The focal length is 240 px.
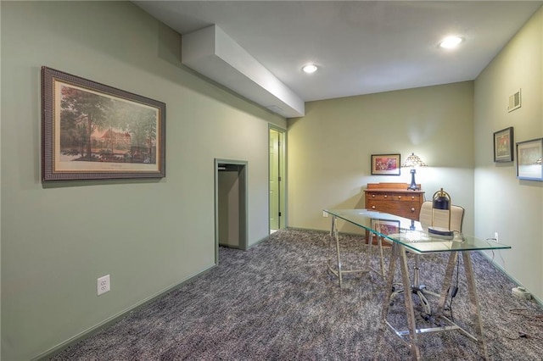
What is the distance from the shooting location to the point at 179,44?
2516 mm

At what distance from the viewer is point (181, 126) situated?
8.45 feet

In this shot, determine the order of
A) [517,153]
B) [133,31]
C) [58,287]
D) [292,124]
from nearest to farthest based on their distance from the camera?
1. [58,287]
2. [133,31]
3. [517,153]
4. [292,124]

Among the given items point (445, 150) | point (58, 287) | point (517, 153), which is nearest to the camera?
point (58, 287)

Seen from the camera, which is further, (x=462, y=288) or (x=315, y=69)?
(x=315, y=69)

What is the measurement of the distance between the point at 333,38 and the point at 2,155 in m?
2.87

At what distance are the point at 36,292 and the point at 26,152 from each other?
2.86 ft

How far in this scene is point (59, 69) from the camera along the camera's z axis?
1.60m

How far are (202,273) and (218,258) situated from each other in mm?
359

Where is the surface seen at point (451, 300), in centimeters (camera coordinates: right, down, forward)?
(156, 104, 208)

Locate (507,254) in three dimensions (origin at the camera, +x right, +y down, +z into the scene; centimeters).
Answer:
(265, 83, 269)

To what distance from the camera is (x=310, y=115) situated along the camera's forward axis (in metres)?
4.95

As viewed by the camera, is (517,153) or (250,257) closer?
(517,153)

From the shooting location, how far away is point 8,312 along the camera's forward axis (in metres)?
1.38

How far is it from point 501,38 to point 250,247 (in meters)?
4.03

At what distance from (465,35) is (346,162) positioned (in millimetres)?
2516

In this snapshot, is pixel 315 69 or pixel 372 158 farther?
pixel 372 158

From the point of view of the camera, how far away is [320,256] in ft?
11.3

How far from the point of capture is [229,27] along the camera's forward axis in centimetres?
238

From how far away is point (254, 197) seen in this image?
3.96m

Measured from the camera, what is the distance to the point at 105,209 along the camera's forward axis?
1.88 metres

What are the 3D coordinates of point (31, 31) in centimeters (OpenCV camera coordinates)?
(-147, -92, 147)

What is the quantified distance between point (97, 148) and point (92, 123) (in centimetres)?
19
